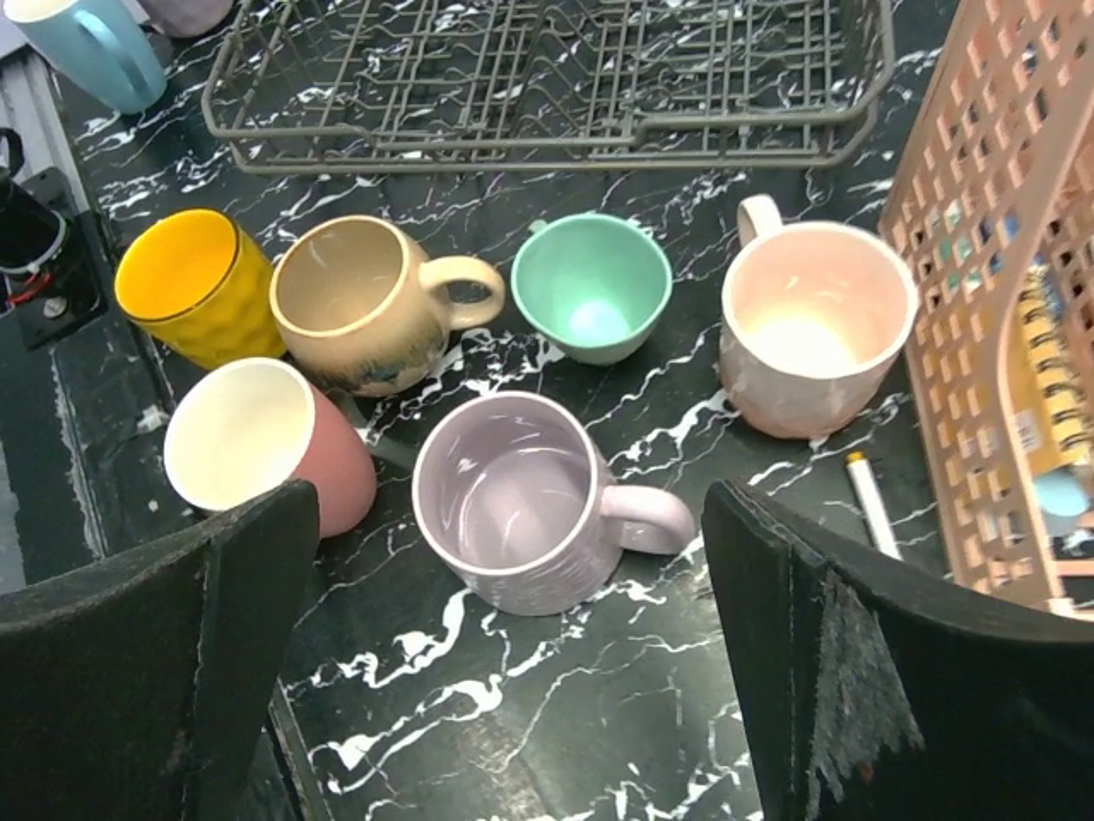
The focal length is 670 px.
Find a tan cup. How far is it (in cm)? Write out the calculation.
Position in the image: (366, 332)
Edges: (320, 226), (435, 363)
Apparent size = √((435 - 320)² + (363 - 226)²) = 179 px
Physical size ≈ 10.7 cm
Depth = focal length · physical size / apparent size = 670 · 10.7 / 179 = 40.1 cm
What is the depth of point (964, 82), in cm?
29.9
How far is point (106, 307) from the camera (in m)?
0.538
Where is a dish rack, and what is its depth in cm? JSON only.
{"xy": [325, 86], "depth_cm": 59.2}
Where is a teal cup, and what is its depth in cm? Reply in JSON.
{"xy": [590, 274], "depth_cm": 42.6}
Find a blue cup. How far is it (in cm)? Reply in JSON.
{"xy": [93, 41], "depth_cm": 55.7}
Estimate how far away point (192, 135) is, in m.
0.603
